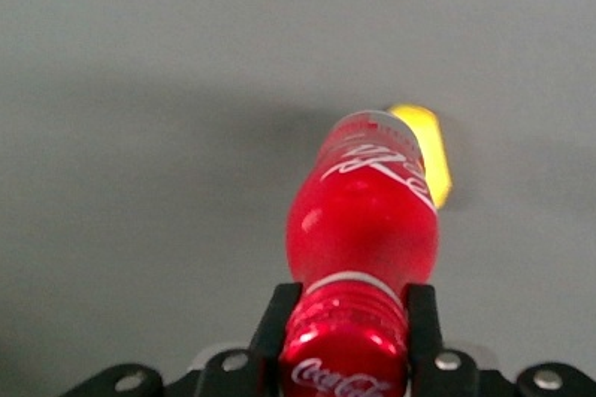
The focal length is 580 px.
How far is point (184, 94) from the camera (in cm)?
44.6
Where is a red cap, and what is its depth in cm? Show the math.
Position in the image: (344, 349)
Edges: (280, 357), (405, 357)
Size in the image = 405 − 280 = 125 px
Real size ≈ 2.5 cm
Depth = focal length × real size ÷ size in the image = 580 × 2.5 ÷ 125 = 11.6 cm
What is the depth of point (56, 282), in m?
0.488
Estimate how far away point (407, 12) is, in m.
0.426
